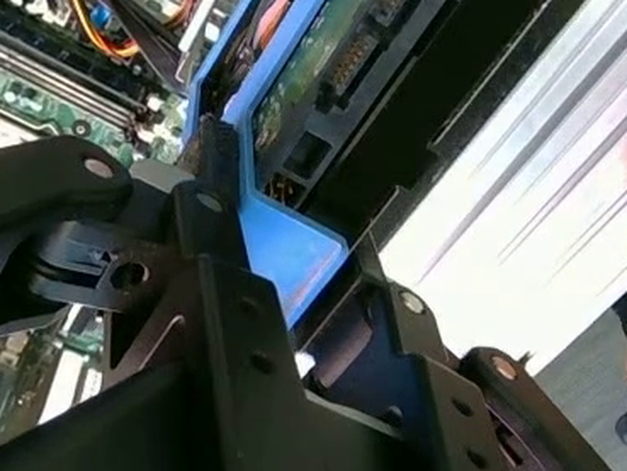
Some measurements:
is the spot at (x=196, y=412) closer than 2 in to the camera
No
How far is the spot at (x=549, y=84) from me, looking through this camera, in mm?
I'd say 429 mm.
